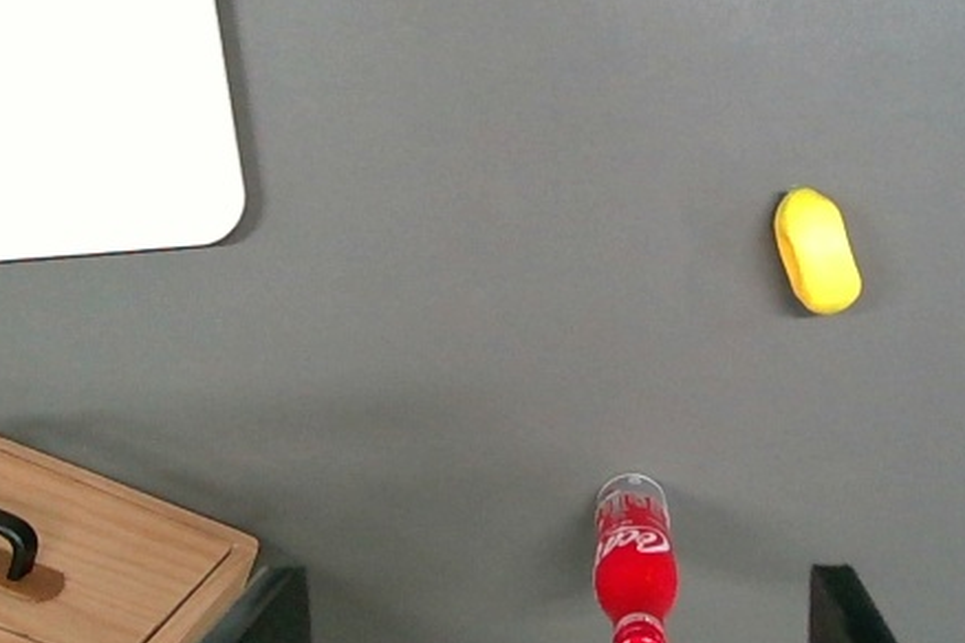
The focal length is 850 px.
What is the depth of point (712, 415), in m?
0.615
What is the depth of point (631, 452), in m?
0.619
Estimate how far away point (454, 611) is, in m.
0.641
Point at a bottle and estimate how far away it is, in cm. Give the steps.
Location: (633, 567)
Edges: (595, 576), (677, 576)
Size in pixels = 677 - 595 = 82 px
Physical size ≈ 5.0 cm
Distance = focal length * physical size / size in pixels = 850 * 5.0 / 82 = 51.8 cm
